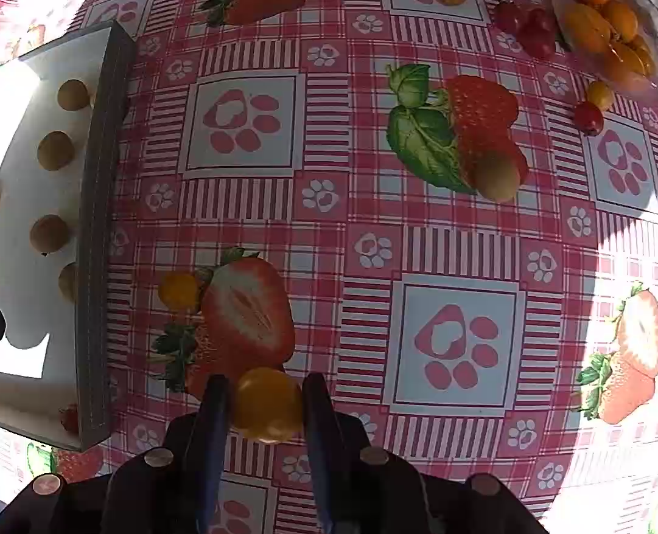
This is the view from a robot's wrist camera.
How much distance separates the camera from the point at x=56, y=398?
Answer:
about 192 mm
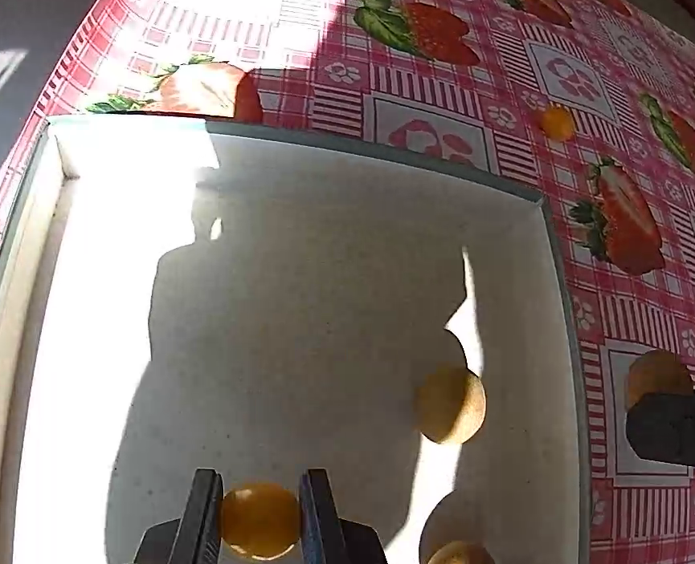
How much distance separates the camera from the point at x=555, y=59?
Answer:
about 330 mm
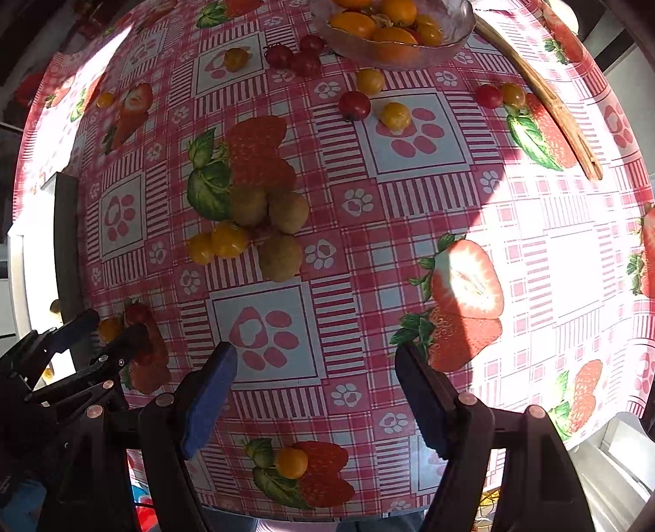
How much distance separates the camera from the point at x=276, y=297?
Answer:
about 166 mm
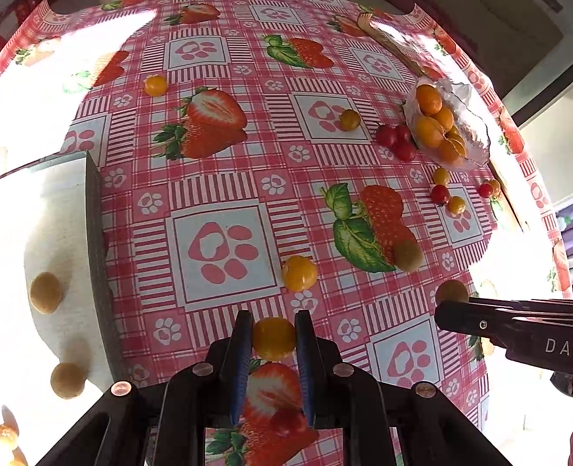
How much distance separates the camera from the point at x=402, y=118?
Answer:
about 285 mm
